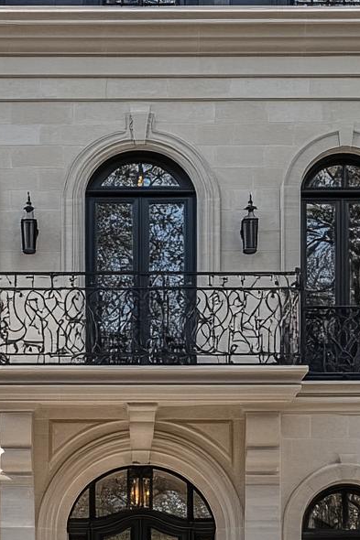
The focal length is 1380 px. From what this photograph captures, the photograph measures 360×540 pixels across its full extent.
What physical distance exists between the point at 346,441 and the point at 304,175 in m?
3.32

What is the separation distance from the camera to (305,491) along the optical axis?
1656cm

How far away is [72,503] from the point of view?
16954 mm

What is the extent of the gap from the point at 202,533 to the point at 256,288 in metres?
3.22

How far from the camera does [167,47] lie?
1713 centimetres

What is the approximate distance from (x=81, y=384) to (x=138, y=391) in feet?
2.18

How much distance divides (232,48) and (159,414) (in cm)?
461

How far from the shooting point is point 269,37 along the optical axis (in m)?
17.1

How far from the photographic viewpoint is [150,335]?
651 inches

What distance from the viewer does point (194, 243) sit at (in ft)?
56.2

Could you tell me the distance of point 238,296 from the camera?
16.5 meters

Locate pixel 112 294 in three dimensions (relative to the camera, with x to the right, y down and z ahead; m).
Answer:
(-0.82, 0.30, 16.71)

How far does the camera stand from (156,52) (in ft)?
56.3

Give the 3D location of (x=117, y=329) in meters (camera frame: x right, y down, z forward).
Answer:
(-0.75, 0.72, 16.55)

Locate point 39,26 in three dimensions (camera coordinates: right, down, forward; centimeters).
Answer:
(-172, -300, 1695)

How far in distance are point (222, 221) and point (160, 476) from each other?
3.30 meters

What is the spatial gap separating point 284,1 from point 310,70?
947mm

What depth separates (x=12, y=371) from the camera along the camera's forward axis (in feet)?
50.9
